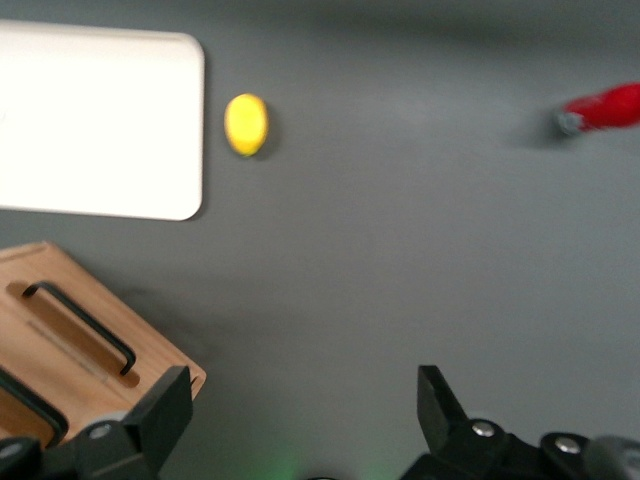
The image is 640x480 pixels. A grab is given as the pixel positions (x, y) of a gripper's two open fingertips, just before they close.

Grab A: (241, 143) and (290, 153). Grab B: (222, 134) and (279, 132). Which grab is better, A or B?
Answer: B

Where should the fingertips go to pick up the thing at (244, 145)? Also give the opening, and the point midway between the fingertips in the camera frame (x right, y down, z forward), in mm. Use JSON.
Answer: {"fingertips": [[225, 128], [275, 125]], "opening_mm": 75, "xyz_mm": [-110, -168, 571]}

